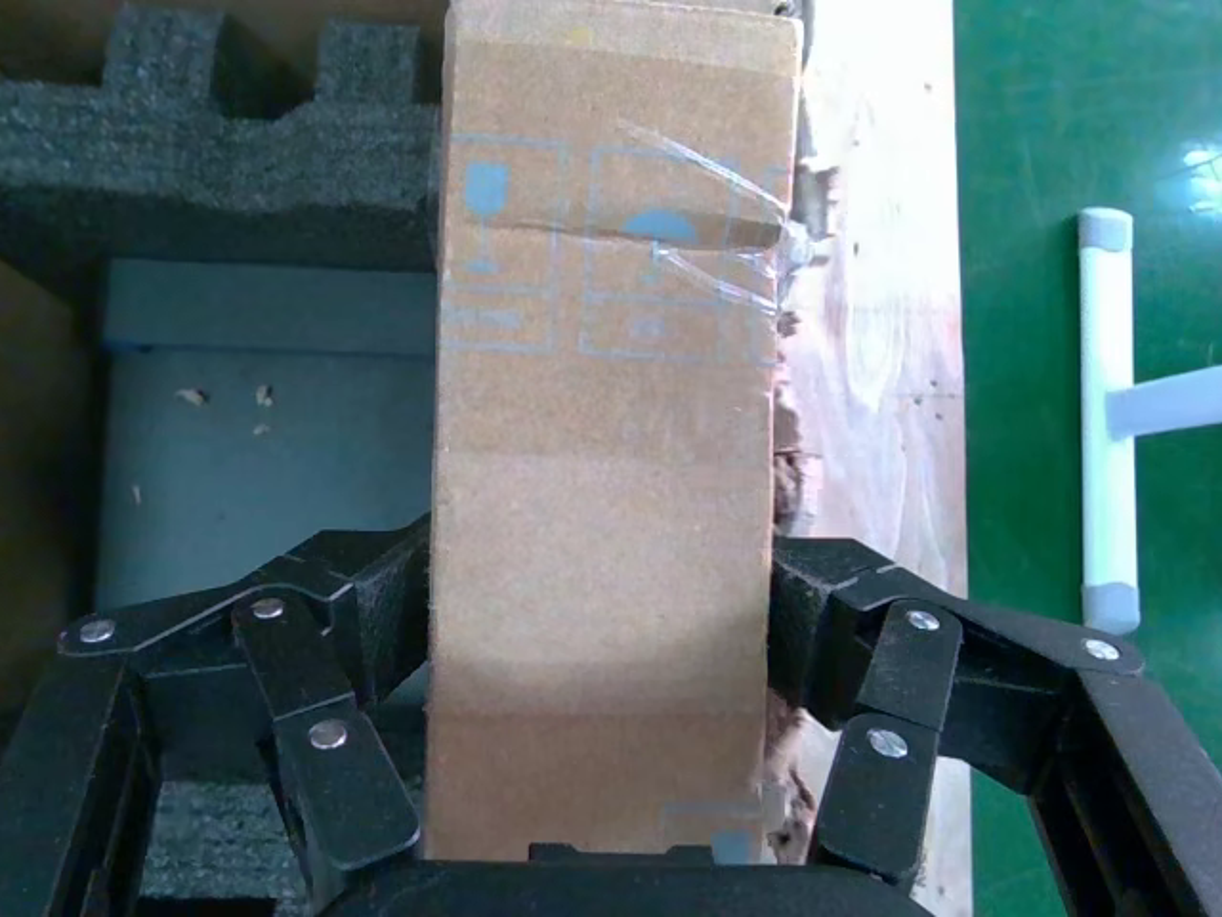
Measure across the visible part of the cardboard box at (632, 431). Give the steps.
Actual size ~ 4.8 cm
Edge pixels: (438, 426), (771, 435)
Size in pixels = sqrt((771 - 438)**2 + (435 - 426)**2) = 333 px
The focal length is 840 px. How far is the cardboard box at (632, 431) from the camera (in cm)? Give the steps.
Depth = focal length * actual size / size in pixels = 840 * 4.8 / 333 = 12.1 cm
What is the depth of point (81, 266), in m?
0.37
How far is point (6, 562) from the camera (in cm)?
37.0
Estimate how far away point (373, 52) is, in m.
0.33
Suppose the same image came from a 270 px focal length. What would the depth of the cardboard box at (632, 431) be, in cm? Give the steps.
Depth = focal length * actual size / size in pixels = 270 * 4.8 / 333 = 3.9 cm
